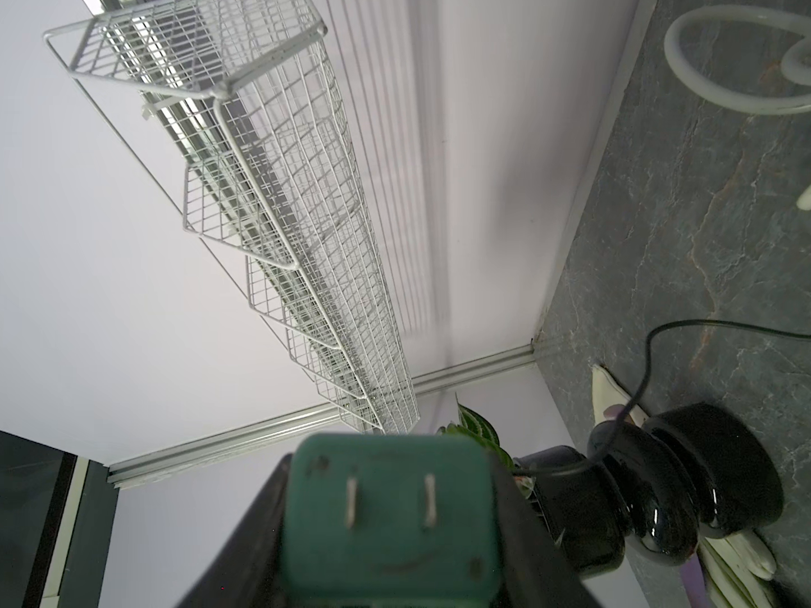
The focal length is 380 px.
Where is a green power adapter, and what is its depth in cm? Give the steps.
Pixel: (390, 527)
Endpoints: (283, 520), (495, 520)
Size in the image = 495 - 283 = 212 px
Physical size ≈ 3.8 cm
Depth = focal length * physical size / size in the image = 380 * 3.8 / 212 = 6.8 cm
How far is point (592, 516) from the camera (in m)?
0.299
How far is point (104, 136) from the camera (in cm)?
31.7
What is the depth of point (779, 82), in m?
0.225
